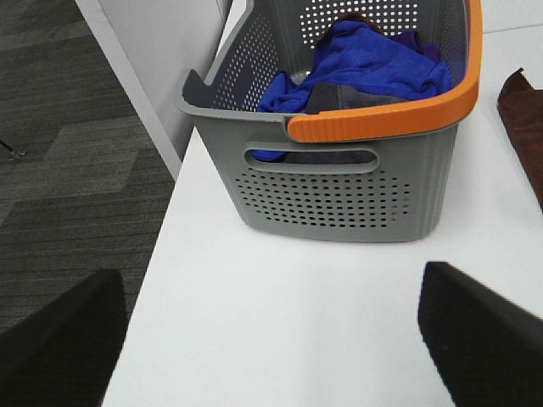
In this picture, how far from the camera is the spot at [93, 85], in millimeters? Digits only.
2427
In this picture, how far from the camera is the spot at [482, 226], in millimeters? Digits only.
440
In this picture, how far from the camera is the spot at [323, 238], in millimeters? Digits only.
461
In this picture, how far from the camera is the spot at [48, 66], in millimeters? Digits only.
2724
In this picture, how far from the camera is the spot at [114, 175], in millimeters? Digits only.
1815
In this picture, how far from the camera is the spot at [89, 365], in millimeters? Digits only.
98
